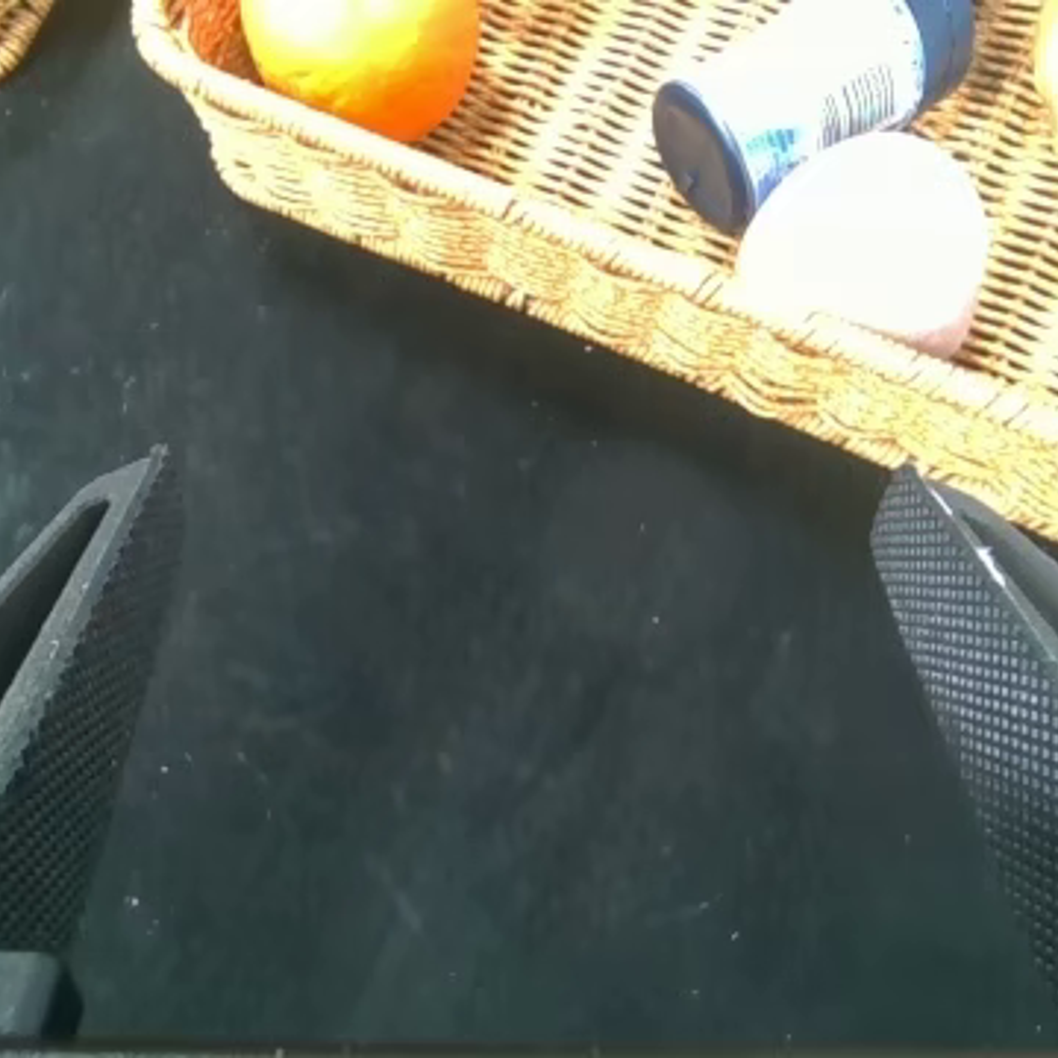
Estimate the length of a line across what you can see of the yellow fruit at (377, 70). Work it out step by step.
Actual span ~ 6.3 cm
Edge pixels: (260, 70), (471, 70)
Apparent span = 471 - 260 = 211 px
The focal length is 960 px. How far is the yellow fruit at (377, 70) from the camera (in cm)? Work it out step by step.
Distance from the camera = focal length * actual span / apparent span = 960 * 6.3 / 211 = 28.7 cm
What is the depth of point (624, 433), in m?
0.303
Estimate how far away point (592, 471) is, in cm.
30.2
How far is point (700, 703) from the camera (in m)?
0.283
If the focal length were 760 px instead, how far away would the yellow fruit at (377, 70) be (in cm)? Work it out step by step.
Distance from the camera = focal length * actual span / apparent span = 760 * 6.3 / 211 = 22.7 cm
